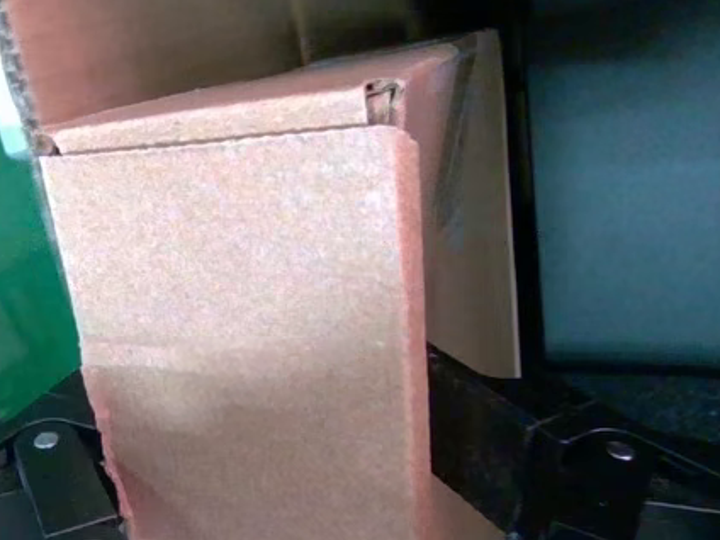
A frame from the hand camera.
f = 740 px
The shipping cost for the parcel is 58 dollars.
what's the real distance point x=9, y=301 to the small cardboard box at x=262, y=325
approx. 1.678 m
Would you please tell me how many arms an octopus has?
Eight arms
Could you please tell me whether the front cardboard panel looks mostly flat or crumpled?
Mostly flat
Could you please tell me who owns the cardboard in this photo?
Sorry, the photo can't show that
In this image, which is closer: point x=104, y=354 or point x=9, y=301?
point x=104, y=354
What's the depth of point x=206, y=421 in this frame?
approx. 0.124 m
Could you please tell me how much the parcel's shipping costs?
58 dollars
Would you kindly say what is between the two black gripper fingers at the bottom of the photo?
A piece of brown cardboard is between the gripper fingers.
